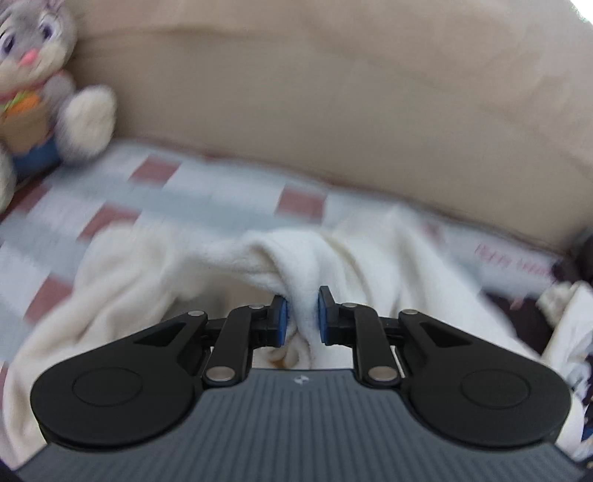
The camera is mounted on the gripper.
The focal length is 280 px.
Is the point at 483,172 nearer to the camera than the point at 499,101, or the other way round?
Answer: The point at 499,101.
what depth is the point at 238,391 at
Answer in millimetres.
Answer: 60 mm.
Check: the point at 506,300 nearer than 600 mm to camera?
Answer: Yes.
How far is the point at 250,190 from the point at 467,97 (millimetres)?
Answer: 356 mm.
What is the distance between the camera and the point at 250,190 (millimetres)?
Answer: 372 mm.
Checking: how far is the point at 103,180 from my camera right now (millimetres)?
Answer: 322 mm.
